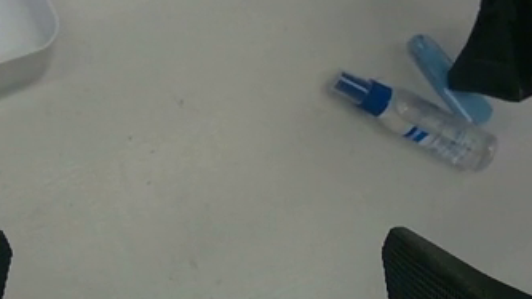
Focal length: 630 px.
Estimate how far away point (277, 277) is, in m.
0.404
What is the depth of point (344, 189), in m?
0.437
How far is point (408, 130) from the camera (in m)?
0.444
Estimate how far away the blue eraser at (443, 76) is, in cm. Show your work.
Actual size ≈ 8.5 cm
Edge pixels: (411, 38), (483, 122)
Size in pixels = √((483 − 411)² + (122 − 38)²) = 111 px
Distance from the camera = focal length × actual size ÷ size in pixels = 630 × 8.5 ÷ 111 = 48.2 cm
